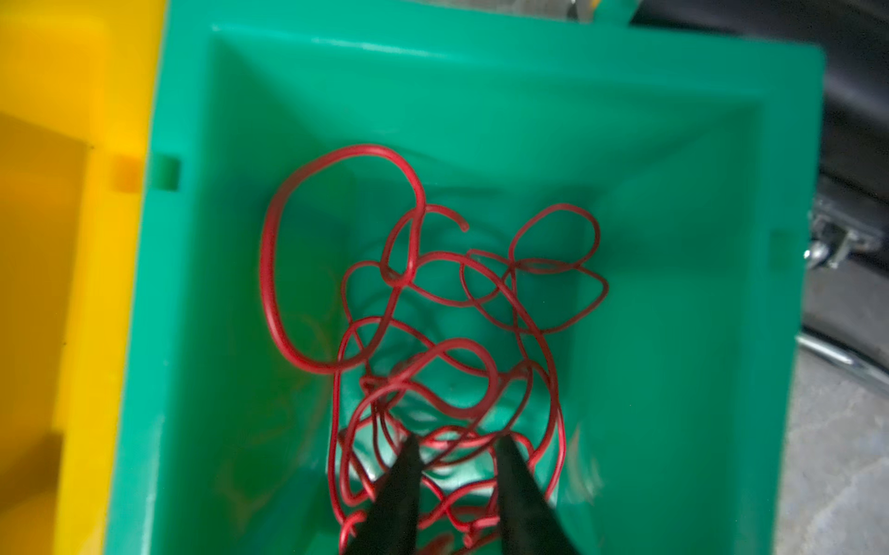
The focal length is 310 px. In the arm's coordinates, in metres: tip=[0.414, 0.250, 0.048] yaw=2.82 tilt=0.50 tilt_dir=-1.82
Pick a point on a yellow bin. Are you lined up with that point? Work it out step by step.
Yellow bin: at (94, 193)
Going straight down, the gripper lands at: (455, 420)
Gap right in the picture ≈ -0.065 m
Gap up in the picture ≈ 0.064 m
Picture right, in the arm's axes = (cos(yaw), sin(yaw)) = (cos(2.82), sin(2.82)) = (-0.949, 0.316)
Picture up, in the arm's axes = (-sin(yaw), cos(yaw)) = (-0.316, -0.949)
Move = gap right * picture right + gap up * picture up = -0.065 * (-0.949, 0.316) + 0.064 * (-0.316, -0.949) = (0.041, -0.081) m
New position = tip + move = (0.414, 0.250) + (0.041, -0.081) = (0.455, 0.169) m
Distance to move = sqrt(0.041^2 + (-0.081)^2) = 0.091 m
Lined up (within 0.02 m)? 0.091 >= 0.02, so no
